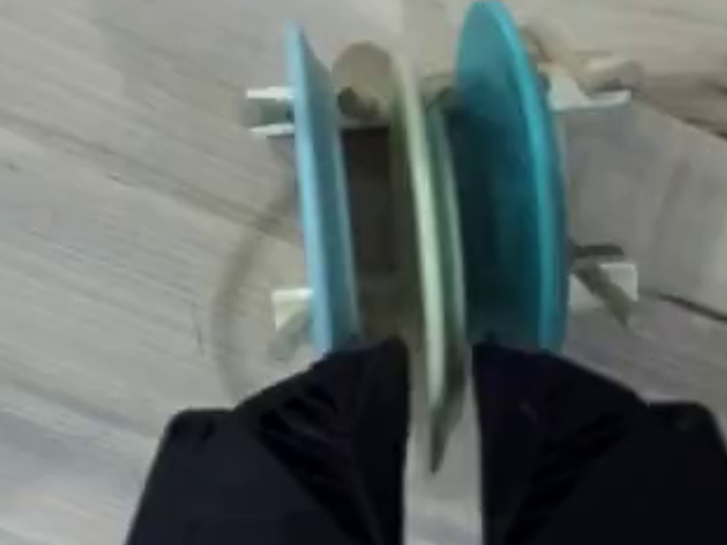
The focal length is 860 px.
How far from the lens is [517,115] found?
0.209m

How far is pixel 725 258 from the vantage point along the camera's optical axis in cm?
29.9

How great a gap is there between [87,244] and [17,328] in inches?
1.66

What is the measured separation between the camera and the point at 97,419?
328mm

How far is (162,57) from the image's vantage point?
0.303 m

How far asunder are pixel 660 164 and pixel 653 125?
1.4 cm

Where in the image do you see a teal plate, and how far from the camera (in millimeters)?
(510, 157), 212 millimeters

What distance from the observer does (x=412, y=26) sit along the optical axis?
0.294 meters

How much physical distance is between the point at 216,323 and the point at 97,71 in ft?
0.317

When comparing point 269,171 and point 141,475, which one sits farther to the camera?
point 141,475

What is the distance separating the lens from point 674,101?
291 millimetres

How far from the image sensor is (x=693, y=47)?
0.287 m

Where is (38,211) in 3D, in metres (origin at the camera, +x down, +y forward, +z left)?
(-0.021, 0.316, 0.115)

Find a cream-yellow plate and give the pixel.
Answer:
[426,207]

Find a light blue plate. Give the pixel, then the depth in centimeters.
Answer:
(309, 195), 20.1 centimeters

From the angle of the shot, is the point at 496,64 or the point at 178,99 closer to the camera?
the point at 496,64

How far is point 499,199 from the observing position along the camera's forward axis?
0.216 meters

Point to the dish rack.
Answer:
[277, 111]

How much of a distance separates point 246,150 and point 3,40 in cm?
9.0

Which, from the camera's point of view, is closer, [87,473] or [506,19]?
[506,19]

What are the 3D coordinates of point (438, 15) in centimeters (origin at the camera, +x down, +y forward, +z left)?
(-8.7, 29.2, -2.6)
